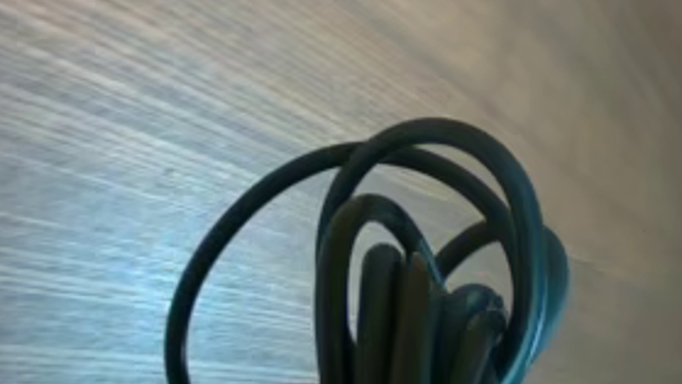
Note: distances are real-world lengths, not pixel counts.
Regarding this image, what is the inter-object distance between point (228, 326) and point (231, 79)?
81mm

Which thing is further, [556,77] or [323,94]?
[556,77]

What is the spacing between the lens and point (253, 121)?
26.8 cm

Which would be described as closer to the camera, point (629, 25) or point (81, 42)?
point (81, 42)

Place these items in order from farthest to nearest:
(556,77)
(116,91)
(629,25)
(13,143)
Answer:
(629,25) → (556,77) → (116,91) → (13,143)

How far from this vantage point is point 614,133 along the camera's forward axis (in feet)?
1.683

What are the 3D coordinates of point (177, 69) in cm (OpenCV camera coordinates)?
(-4.7, -3.5, 24.4)

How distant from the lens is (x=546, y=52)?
42.5 centimetres

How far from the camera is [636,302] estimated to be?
0.595 meters

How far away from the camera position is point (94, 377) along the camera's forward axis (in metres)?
0.231

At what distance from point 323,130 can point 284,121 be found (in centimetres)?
2.1

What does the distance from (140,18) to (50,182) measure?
5.3 centimetres

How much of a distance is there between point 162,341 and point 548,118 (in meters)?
0.269

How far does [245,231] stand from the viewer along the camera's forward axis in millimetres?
271

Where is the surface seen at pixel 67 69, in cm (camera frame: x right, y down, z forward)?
(-7.0, -3.1, 21.7)

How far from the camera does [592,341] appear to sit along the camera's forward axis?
1.743 feet

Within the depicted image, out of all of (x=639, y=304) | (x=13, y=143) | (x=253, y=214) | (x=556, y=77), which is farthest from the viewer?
(x=639, y=304)

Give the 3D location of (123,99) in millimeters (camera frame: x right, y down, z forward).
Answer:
(-60, -25, 231)

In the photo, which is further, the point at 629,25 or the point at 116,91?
the point at 629,25

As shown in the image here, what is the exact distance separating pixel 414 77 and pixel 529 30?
0.103 meters

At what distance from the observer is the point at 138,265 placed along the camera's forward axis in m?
0.239

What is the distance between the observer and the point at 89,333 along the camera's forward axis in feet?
0.749

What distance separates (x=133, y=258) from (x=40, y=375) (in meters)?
0.042
